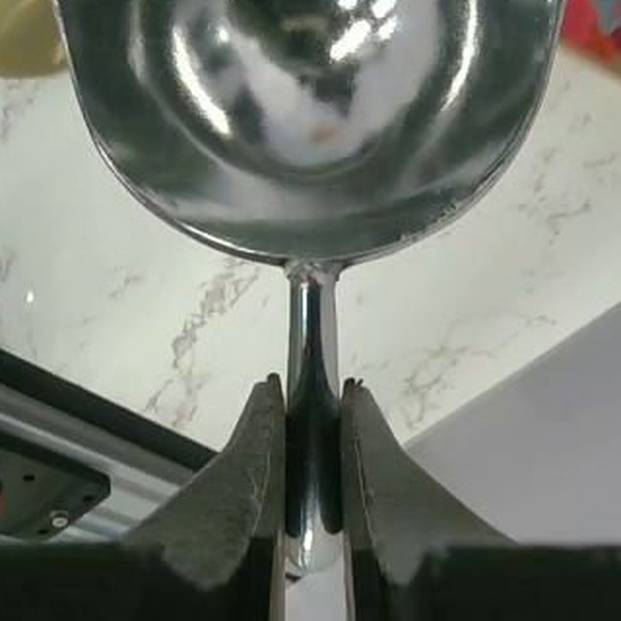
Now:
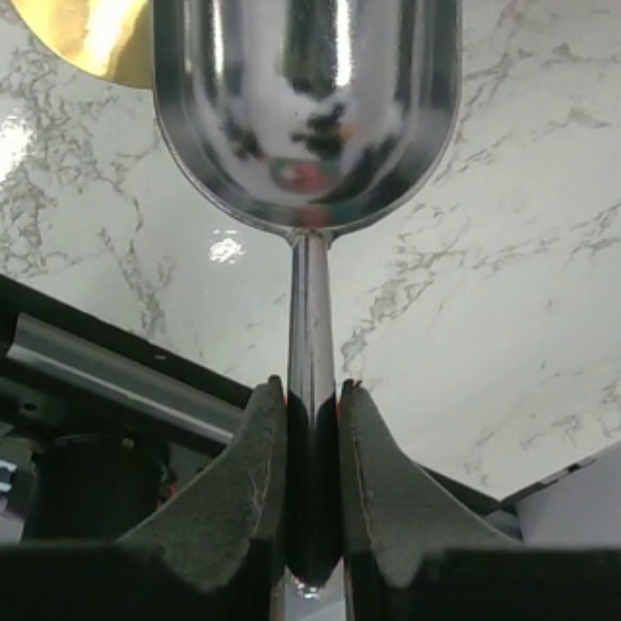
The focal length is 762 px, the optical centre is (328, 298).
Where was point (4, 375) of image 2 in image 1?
out of view
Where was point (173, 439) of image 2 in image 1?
out of view
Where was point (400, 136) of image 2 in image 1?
moved
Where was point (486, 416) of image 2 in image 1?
hidden
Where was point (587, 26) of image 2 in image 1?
hidden
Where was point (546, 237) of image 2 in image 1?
hidden
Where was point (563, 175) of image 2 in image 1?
hidden
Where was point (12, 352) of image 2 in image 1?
out of view
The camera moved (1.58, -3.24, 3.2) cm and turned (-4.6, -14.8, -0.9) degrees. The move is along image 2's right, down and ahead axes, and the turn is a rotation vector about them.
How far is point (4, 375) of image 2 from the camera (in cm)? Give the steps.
Match in image 1: out of view, so can't triangulate
Depth by eye: about 35.3 cm
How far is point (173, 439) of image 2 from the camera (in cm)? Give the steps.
Match in image 1: out of view, so can't triangulate
Depth by eye: about 39.7 cm
